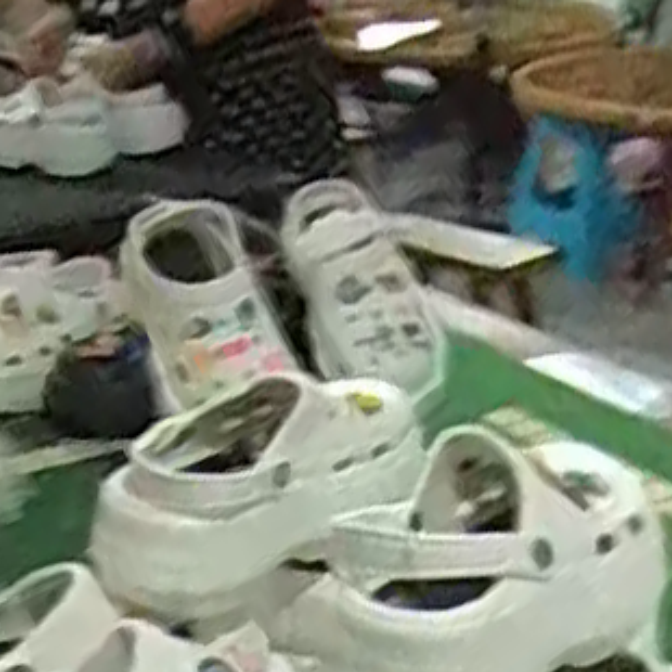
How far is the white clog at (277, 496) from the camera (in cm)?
82.6
